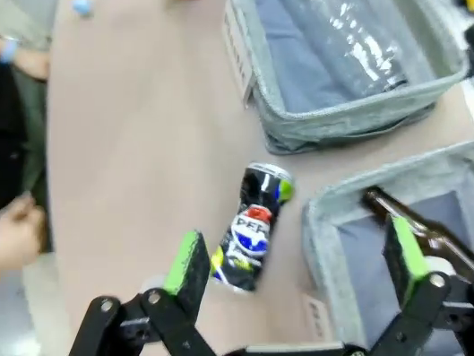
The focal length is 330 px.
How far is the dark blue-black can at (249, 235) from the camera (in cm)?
32.7
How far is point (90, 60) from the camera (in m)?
0.46
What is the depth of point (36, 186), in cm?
47.5
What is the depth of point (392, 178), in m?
0.31
